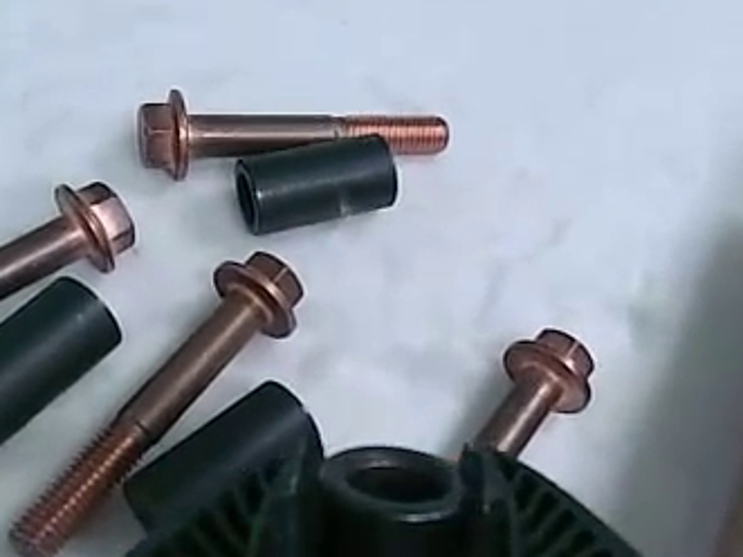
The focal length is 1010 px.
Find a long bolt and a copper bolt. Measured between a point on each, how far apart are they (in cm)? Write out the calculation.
Long bolt: at (90, 230), depth ~ 21.0 cm
Copper bolt: at (259, 290), depth ~ 20.9 cm
Gap in the image plane ~ 3.7 cm
Depth gap = 21.0 - 20.9 = 0.1 cm
Straight-line distance = sqrt(gap in the image plane**2 + depth gap**2) = sqrt(3.7**2 + 0.1**2) = 3.7 cm
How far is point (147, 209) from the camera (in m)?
0.233
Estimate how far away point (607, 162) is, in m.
0.272
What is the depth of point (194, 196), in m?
0.238
